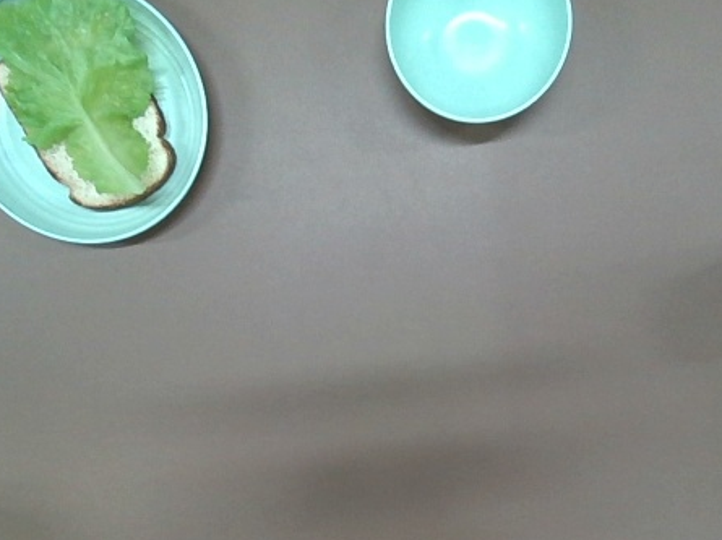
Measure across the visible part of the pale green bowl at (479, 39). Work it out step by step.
Physical size ≈ 13.4 cm
Edges: (386, 45), (570, 45)
Size in the image = 570 - 386 = 184 px
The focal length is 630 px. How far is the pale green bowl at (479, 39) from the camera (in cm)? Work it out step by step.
Distance = focal length · physical size / size in the image = 630 · 13.4 / 184 = 45.9 cm
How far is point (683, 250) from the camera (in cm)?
53.6
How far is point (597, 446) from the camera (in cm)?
56.7
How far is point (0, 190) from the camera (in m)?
0.503
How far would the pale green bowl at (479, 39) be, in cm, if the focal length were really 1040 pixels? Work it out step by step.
Distance = focal length · physical size / size in the image = 1040 · 13.4 / 184 = 75.7 cm
